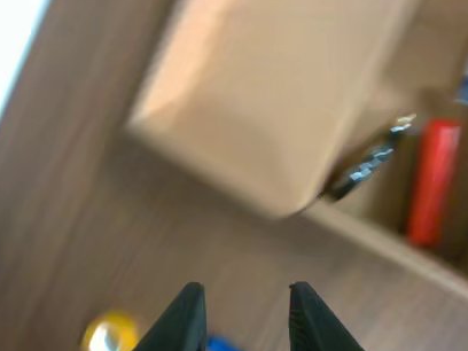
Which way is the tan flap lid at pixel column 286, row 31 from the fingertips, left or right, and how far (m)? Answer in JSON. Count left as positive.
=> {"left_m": -0.026}
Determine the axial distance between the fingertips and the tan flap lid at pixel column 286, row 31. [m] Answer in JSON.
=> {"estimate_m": 0.221}
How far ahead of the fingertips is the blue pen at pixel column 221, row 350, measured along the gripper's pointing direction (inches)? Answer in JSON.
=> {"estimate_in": 7.4}
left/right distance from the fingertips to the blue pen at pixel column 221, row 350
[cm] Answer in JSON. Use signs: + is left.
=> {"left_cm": 3.0}
